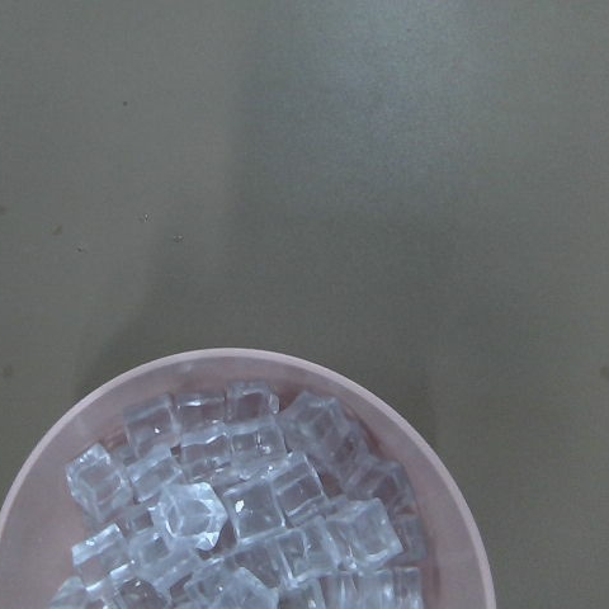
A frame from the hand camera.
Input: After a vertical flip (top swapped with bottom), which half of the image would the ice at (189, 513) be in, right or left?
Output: Left
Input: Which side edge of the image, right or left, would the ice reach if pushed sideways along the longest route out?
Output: Right
